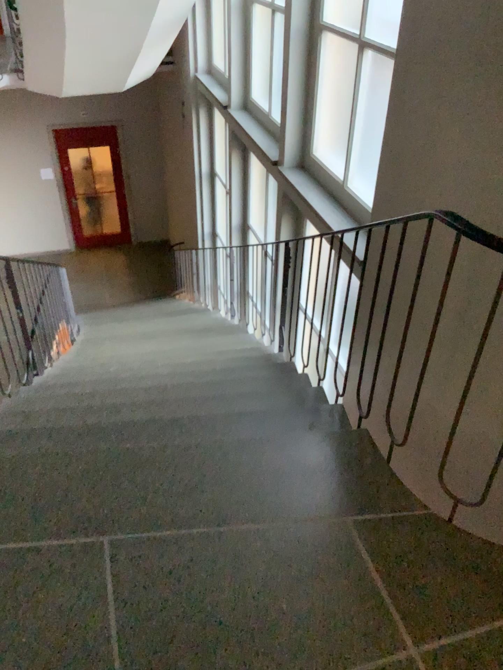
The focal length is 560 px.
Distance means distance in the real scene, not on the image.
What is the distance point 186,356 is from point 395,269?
6.15 ft

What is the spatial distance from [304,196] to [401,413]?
6.20ft

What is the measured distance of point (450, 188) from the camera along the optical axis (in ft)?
7.00

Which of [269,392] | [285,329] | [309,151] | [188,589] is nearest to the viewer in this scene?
[188,589]

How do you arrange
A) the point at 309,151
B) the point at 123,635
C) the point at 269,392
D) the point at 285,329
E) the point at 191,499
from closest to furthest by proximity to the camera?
the point at 123,635 → the point at 191,499 → the point at 269,392 → the point at 285,329 → the point at 309,151

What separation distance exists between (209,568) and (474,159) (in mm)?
1614

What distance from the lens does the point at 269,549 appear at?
165cm

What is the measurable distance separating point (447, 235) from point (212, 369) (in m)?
1.75

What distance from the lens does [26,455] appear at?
76.5 inches

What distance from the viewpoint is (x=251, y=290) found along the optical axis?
4.84 m

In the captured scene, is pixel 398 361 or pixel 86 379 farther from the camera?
pixel 86 379

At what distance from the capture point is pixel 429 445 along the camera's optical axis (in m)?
2.51

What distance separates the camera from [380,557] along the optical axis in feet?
5.34

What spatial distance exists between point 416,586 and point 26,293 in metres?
2.75

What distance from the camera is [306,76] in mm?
3812

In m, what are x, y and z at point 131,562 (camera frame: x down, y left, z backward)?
(0.67, 0.34, -1.61)

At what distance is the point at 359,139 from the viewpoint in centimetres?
338

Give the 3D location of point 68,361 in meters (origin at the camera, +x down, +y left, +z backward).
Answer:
(0.24, 1.30, -3.98)

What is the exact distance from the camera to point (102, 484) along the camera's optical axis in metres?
1.84

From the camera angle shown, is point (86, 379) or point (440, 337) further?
point (86, 379)

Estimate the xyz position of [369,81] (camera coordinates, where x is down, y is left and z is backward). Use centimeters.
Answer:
(-138, -66, -313)

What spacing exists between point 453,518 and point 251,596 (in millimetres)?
1118
